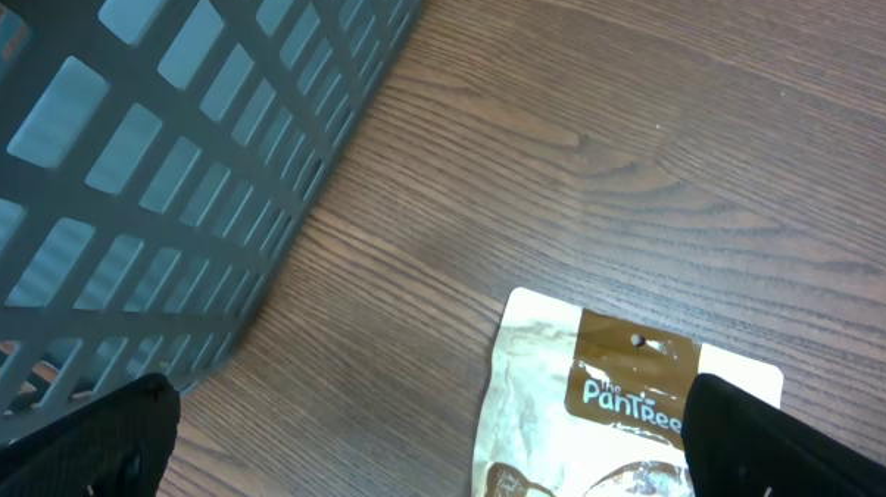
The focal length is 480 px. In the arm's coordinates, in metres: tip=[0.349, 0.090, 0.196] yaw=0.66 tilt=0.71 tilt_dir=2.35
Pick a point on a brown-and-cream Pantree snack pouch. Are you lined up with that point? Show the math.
Brown-and-cream Pantree snack pouch: pixel (595, 372)
Going straight down, the gripper lands at: (453, 372)
Gap right in the image ≈ 0.079 m
Gap up in the image ≈ 0.001 m
Image right, in the arm's axes = (cos(yaw), sin(yaw)) = (cos(0.66), sin(0.66)) = (0.790, 0.613)
Image up, in the arm's axes = (-sin(yaw), cos(yaw)) = (-0.613, 0.790)
Move = gap right × image right + gap up × image up = 0.079 × (0.790, 0.613) + 0.001 × (-0.613, 0.790) = (0.062, 0.049) m
Target = tip + move = (0.349, 0.090) + (0.062, 0.049) = (0.411, 0.139) m
Length of the move = √(0.062² + 0.049²) = 0.079 m
Lined up (within 0.02 m)? 0.079 ≥ 0.02, so no
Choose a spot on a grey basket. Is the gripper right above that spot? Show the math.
Grey basket: pixel (164, 87)
Going straight down, the gripper lands at: (453, 372)
Gap right in the image ≈ -0.078 m
Gap up in the image ≈ 0.084 m
Image right, in the arm's axes = (cos(yaw), sin(yaw)) = (cos(0.66), sin(0.66)) = (0.790, 0.613)
Image up, in the arm's axes = (-sin(yaw), cos(yaw)) = (-0.613, 0.790)
Move = gap right × image right + gap up × image up = -0.078 × (0.790, 0.613) + 0.084 × (-0.613, 0.790) = (-0.113, 0.019) m
Target = tip + move = (0.349, 0.090) + (-0.113, 0.019) = (0.236, 0.109) m
Length of the move = √((-0.113)² + 0.019²) = 0.115 m
Lined up (within 0.02 m)? 0.115 ≥ 0.02, so no
